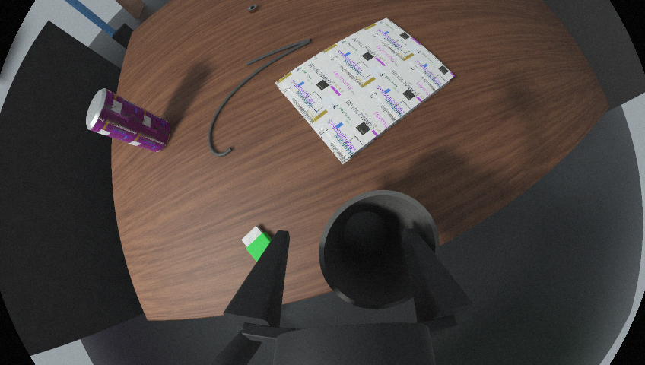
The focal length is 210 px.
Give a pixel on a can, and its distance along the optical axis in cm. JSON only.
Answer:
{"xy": [127, 122], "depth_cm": 17.4}

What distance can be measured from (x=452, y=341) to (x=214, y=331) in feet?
3.99

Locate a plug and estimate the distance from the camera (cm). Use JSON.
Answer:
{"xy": [256, 242], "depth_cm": 21.8}

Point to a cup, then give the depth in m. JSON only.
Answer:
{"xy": [373, 248], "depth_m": 0.210}

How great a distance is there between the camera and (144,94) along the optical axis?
11.22 inches

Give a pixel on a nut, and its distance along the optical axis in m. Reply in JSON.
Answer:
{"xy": [252, 9], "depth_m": 0.268}

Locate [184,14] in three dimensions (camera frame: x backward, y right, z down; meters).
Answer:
(-0.309, -0.324, -0.393)

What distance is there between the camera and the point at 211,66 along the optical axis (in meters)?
0.27

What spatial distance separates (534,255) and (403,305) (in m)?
0.81

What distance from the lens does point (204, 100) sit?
0.26 meters

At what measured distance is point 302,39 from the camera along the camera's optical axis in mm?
255

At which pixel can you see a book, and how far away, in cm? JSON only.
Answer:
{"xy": [363, 86], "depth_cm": 22.1}

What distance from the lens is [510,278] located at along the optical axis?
27.24 inches

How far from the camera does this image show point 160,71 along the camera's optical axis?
287 millimetres

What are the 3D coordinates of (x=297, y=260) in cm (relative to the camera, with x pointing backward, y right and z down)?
(-22.0, -2.7, 8.5)

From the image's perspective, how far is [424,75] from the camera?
0.707ft

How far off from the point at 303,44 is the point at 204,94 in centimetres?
16.1

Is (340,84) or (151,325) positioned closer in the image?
(340,84)

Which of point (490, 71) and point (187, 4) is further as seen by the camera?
point (187, 4)

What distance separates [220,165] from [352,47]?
8.80 inches

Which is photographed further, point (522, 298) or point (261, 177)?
point (522, 298)

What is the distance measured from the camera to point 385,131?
226mm
